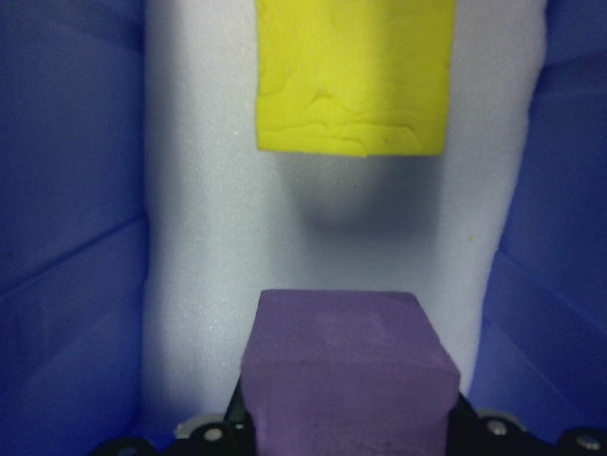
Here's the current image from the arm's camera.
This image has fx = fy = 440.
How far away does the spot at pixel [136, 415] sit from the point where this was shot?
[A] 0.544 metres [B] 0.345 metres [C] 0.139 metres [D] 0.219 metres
[D] 0.219 metres
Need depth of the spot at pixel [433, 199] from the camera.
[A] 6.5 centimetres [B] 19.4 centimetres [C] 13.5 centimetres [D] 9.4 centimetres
[B] 19.4 centimetres
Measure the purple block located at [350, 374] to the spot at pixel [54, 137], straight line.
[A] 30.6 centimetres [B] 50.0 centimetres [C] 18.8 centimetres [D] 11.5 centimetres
[D] 11.5 centimetres
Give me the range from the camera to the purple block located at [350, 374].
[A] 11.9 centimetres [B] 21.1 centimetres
[A] 11.9 centimetres
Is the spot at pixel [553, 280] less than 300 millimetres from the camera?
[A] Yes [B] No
[A] Yes
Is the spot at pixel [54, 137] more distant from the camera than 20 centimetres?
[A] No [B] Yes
[A] No
